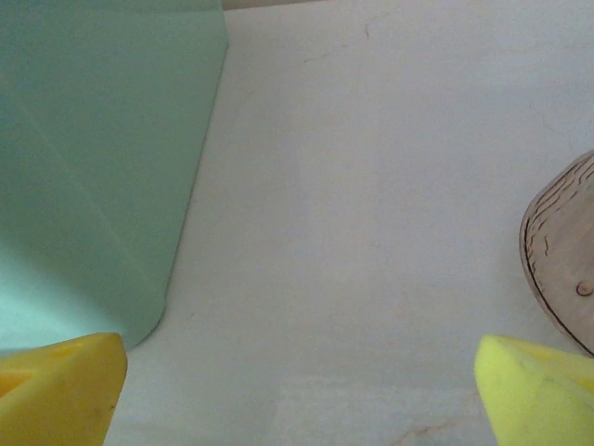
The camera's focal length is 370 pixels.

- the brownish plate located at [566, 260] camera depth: 168 millimetres
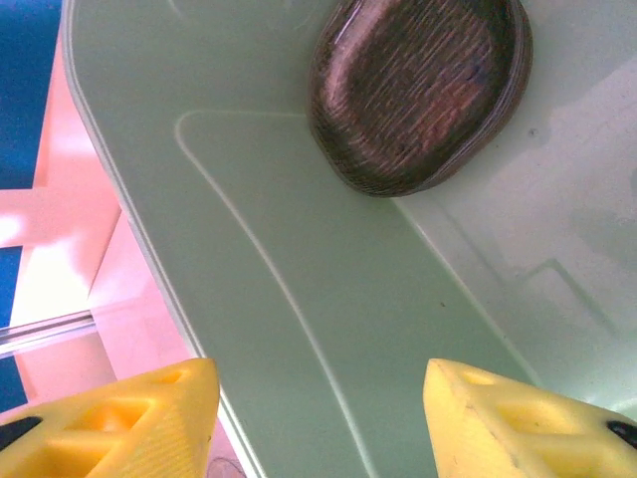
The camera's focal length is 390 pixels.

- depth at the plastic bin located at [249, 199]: 222 millimetres
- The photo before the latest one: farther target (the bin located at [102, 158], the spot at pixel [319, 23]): the spot at pixel [319, 23]
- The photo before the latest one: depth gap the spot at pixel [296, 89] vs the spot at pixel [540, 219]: 106 millimetres
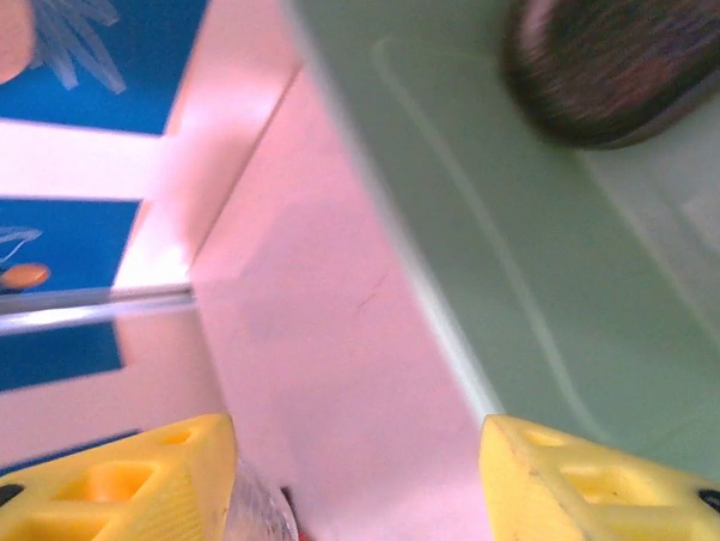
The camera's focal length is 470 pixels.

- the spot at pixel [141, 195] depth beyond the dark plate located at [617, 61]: 372 millimetres
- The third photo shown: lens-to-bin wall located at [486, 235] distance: 223 millimetres
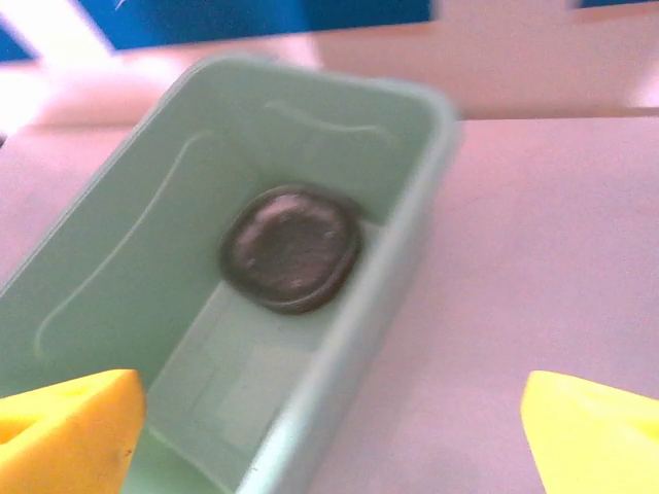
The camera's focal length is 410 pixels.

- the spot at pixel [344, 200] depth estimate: 439 millimetres
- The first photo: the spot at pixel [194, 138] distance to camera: 238 millimetres
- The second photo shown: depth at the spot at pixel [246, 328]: 173 millimetres
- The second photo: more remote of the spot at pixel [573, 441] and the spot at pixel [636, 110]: the spot at pixel [636, 110]
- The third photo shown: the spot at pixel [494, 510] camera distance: 87 millimetres
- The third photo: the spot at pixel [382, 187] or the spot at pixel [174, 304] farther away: the spot at pixel [174, 304]
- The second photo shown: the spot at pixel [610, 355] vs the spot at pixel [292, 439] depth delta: 71 millimetres
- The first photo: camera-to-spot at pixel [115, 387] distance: 92 millimetres
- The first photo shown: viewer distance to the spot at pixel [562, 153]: 210 millimetres
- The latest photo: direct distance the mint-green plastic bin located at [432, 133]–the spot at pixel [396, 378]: 228 millimetres
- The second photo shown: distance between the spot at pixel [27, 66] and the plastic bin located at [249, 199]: 350 millimetres
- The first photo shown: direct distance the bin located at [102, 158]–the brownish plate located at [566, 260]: 206 millimetres
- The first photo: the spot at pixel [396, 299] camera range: 169 millimetres
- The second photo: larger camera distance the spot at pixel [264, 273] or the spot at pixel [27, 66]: the spot at pixel [27, 66]
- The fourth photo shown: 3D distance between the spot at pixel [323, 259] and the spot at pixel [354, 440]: 172 millimetres
